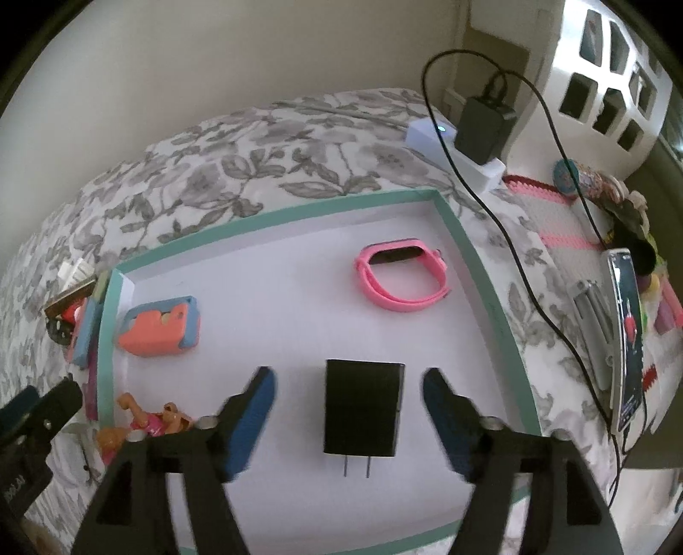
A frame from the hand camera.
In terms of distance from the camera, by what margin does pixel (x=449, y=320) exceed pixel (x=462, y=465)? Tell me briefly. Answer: That's about 4.4 inches.
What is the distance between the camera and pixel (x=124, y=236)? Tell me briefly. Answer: I'd estimate 8.6 inches.
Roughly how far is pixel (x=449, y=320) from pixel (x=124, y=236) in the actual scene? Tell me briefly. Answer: 13.7 inches
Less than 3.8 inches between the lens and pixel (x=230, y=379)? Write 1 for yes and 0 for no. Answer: 0
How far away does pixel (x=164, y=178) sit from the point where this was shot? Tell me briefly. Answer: It's about 10.2 inches away.
